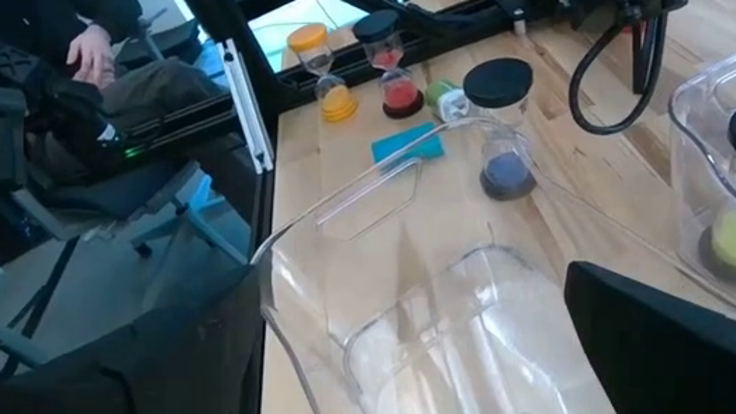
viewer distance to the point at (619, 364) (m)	0.09
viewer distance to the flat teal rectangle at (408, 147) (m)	0.43
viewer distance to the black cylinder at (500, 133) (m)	0.31
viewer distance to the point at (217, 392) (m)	0.08
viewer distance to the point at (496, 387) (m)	0.26
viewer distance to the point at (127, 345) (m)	0.07
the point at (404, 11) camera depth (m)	0.50
